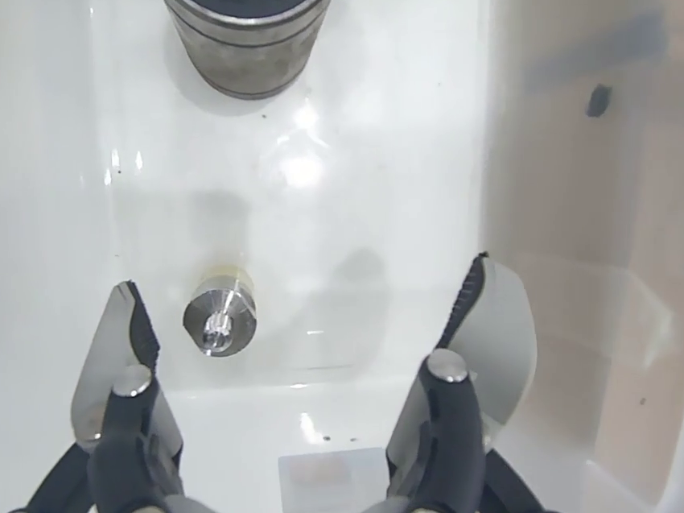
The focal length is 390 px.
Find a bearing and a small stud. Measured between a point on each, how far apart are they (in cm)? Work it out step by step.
Bearing: pixel (240, 43), depth ≈ 10.2 cm
Small stud: pixel (221, 328), depth ≈ 13.1 cm
Difference in the image plane ≈ 8.1 cm
Depth difference = 13.1 - 10.2 = 2.9 cm
Total distance = √(difference in the image plane² + depth difference²) = √(8.1² + 2.9²) = 8.6 cm
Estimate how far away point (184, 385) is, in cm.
18.1
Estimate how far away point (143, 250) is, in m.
0.166
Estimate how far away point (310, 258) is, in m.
0.176
